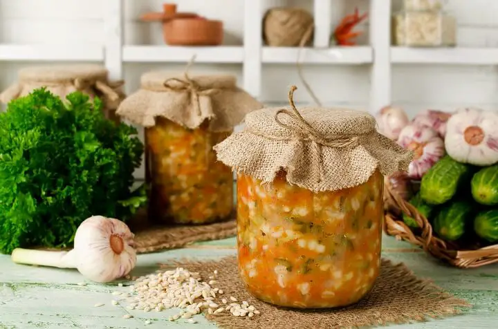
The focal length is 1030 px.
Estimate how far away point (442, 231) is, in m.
0.765
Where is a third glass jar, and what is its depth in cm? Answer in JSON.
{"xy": [187, 143], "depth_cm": 85.1}
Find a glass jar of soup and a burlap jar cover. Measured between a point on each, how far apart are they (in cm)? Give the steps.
Glass jar of soup: pixel (310, 202), depth ≈ 64.6 cm
Burlap jar cover: pixel (312, 147), depth ≈ 64.1 cm
Difference in the image plane ≈ 3.4 cm
Depth difference = 64.6 - 64.1 = 0.5 cm
Total distance = √(difference in the image plane² + depth difference²) = √(3.4² + 0.5²) = 3.4 cm
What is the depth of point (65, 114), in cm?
80.1
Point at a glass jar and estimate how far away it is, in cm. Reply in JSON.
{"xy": [308, 241], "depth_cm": 64.9}
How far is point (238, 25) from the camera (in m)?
1.116
